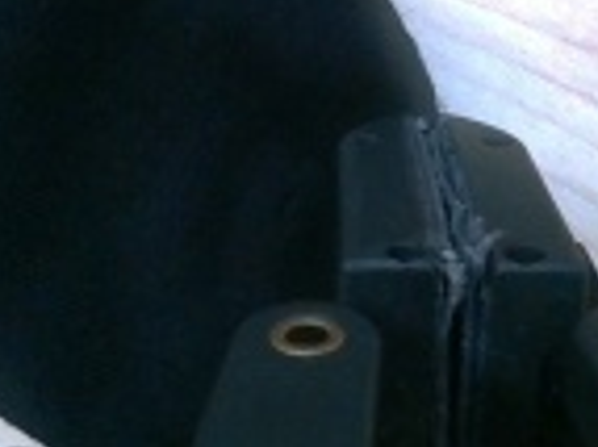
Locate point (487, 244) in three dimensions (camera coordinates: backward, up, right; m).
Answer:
(-0.081, -0.002, 0.017)

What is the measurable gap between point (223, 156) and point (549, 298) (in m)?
0.077

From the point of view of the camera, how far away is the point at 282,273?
0.441ft

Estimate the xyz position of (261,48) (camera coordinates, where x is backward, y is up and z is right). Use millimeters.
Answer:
(-145, 28, -6)

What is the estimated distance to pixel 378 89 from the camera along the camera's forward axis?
0.140 metres

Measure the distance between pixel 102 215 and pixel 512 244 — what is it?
0.262 ft

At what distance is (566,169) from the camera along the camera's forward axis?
5.82 inches

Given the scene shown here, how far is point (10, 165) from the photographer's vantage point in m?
0.141

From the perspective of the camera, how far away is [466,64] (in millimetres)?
157

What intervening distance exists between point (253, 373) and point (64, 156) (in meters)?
0.085

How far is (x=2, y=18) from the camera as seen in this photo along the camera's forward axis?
147 millimetres

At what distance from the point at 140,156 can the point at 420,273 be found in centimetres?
7.6

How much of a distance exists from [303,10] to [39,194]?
5.0cm

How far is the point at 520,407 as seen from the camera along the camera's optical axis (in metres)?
0.081

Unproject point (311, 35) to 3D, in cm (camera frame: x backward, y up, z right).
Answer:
(-14.3, 3.0, 0.2)

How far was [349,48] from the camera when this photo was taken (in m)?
0.142

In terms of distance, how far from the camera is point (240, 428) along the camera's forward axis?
0.207 ft
